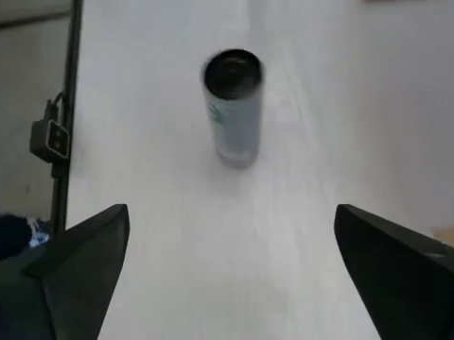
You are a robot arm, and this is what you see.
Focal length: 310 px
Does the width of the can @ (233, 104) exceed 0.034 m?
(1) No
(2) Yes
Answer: (2) Yes
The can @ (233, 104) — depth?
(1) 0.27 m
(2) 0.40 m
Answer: (1) 0.27 m
